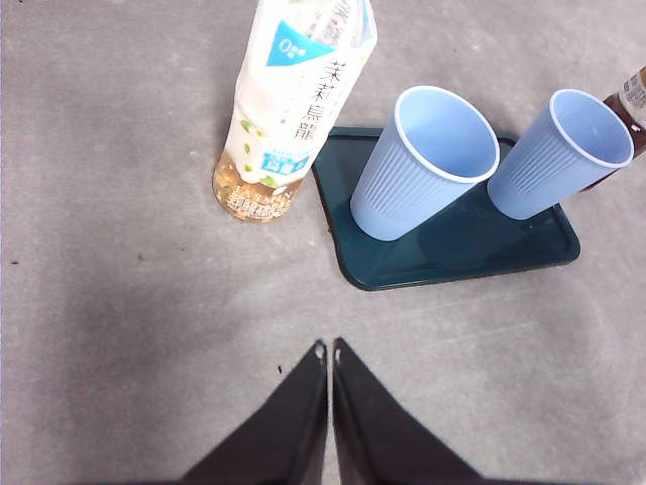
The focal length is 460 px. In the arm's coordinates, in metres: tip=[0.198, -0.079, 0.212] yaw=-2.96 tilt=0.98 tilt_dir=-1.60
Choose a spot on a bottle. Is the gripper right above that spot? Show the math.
Bottle: at (310, 47)
Spot straight below the gripper: (233, 464)
Offset right in the image ≈ -0.006 m, ignoring height (the point only appears right of the landing spot because of the viewpoint)
Offset up in the image ≈ 0.160 m
Image right, in the arm's axes = (cos(yaw), sin(yaw)) = (cos(-2.96), sin(-2.96)) = (-0.984, -0.181)
Image up, in the arm's axes = (-sin(yaw), cos(yaw)) = (0.181, -0.984)
Move = offset right × image right + offset up × image up = -0.006 × (-0.984, -0.181) + 0.160 × (0.181, -0.984) = (0.035, -0.156) m
Goal = tip + move = (0.198, -0.079) + (0.035, -0.156) = (0.233, -0.235) m
Distance to move = √(0.035² + (-0.156)²) = 0.160 m
Lined up (within 0.02 m)? 0.160 ≥ 0.02, so no
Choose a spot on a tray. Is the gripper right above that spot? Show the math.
Tray: at (469, 241)
Spot straight below the gripper: (233, 464)
Offset right in the image ≈ 0.192 m
Offset up in the image ≈ 0.192 m
Image right, in the arm's axes = (cos(yaw), sin(yaw)) = (cos(-2.96), sin(-2.96)) = (-0.984, -0.181)
Image up, in the arm's axes = (-sin(yaw), cos(yaw)) = (0.181, -0.984)
Move = offset right × image right + offset up × image up = 0.192 × (-0.984, -0.181) + 0.192 × (0.181, -0.984) = (-0.154, -0.224) m
Goal = tip + move = (0.198, -0.079) + (-0.154, -0.224) = (0.044, -0.303) m
Distance to move = √((-0.154)² + (-0.224)²) = 0.272 m
Lined up (within 0.02 m)? 0.272 ≥ 0.02, so no
